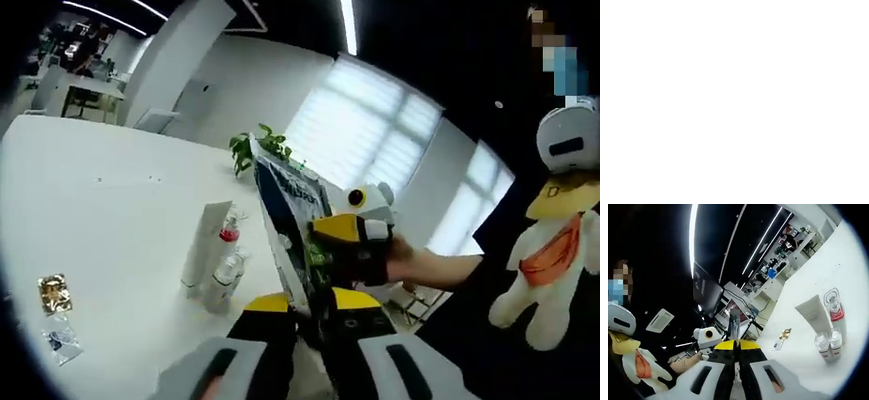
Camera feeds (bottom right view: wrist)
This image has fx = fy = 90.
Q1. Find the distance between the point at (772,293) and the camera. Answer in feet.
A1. 9.4 feet

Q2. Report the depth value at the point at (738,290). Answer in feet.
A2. 17.1 feet

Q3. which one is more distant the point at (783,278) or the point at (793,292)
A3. The point at (783,278)

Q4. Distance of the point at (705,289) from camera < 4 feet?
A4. Yes

